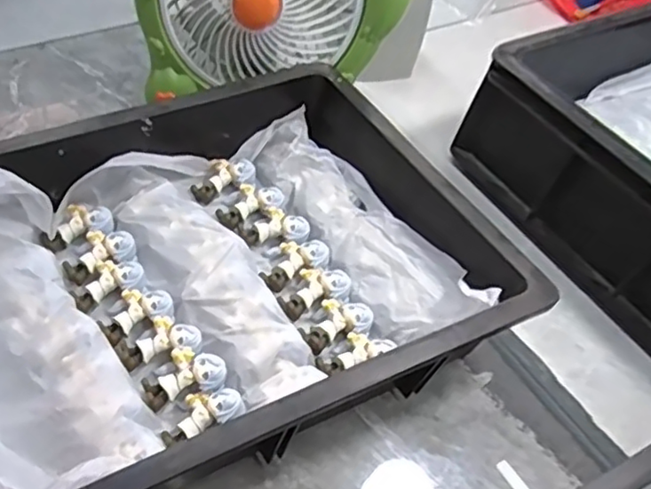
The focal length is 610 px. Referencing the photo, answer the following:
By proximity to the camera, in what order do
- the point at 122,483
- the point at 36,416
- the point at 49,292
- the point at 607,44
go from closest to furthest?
1. the point at 122,483
2. the point at 36,416
3. the point at 49,292
4. the point at 607,44

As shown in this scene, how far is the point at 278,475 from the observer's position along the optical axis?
0.419m

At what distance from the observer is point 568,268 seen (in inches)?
24.51

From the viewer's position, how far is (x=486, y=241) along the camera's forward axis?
1.647 ft

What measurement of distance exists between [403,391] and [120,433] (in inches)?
8.65

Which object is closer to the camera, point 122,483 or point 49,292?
point 122,483

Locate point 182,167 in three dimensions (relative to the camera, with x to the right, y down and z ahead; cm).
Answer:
(-13.2, -6.8, 55.0)

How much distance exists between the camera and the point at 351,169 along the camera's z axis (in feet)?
1.929

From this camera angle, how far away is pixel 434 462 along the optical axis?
46.1 centimetres

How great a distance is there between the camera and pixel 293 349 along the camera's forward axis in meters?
0.456

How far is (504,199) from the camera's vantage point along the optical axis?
0.656 meters

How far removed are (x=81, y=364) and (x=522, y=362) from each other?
358mm

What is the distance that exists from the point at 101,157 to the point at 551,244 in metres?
0.418

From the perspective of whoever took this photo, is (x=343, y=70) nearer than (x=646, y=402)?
No

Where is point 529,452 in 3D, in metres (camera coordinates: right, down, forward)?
(0.149, 0.159, 0.487)

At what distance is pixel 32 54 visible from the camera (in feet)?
2.336

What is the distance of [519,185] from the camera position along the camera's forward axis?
63.8cm

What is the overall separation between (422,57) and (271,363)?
515 mm

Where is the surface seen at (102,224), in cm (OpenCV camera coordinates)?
(-19.1, -1.7, 50.0)

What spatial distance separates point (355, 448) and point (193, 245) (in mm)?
206

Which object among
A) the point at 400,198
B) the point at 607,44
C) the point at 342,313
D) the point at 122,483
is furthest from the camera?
the point at 607,44

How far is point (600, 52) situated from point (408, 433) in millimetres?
431

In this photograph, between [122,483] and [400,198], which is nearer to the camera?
[122,483]
